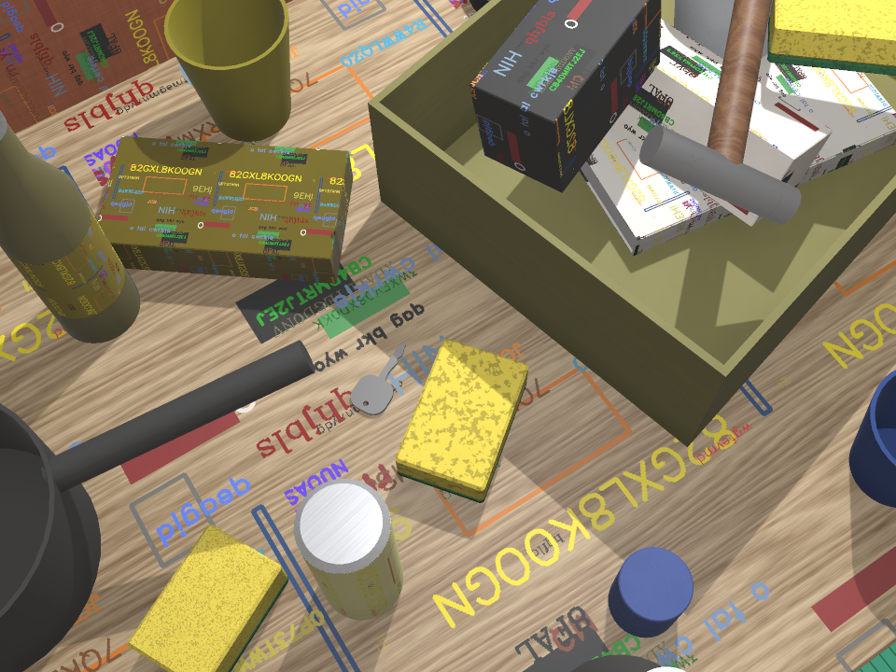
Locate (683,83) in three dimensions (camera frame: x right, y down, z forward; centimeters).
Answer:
(17.0, -18.2, 75.4)

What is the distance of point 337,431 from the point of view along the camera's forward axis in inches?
28.87

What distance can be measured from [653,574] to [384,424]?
8.45 inches

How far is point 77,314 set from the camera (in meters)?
0.725

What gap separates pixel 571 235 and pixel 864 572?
31.3 centimetres

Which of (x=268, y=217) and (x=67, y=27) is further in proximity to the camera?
(x=67, y=27)

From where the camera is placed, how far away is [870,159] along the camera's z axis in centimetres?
82.4

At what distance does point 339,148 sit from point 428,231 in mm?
114

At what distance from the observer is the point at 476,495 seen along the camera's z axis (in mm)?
694

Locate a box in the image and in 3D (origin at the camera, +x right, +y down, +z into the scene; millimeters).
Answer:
(228,208), at (-162, -94, 773)

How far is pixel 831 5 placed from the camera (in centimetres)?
74.9

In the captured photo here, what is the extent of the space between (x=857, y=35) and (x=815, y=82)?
0.110m

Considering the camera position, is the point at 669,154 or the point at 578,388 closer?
the point at 669,154

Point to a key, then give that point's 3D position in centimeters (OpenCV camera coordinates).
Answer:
(376, 388), at (-5.1, 3.8, 74.4)

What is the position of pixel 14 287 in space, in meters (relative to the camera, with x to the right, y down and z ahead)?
(-0.327, -0.037, 0.789)

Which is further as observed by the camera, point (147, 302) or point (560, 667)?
point (147, 302)

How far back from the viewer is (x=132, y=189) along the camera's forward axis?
0.781m

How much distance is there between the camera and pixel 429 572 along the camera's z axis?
2.258 feet

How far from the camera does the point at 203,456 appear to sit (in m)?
0.727
